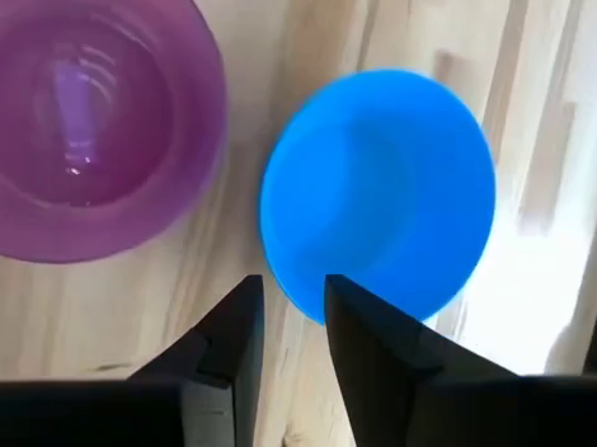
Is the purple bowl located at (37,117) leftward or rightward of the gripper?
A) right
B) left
B)

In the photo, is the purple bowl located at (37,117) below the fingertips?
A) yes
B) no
B)

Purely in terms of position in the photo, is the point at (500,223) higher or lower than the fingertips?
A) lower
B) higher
B)

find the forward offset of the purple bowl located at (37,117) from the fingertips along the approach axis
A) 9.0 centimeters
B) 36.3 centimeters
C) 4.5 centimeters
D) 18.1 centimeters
A)

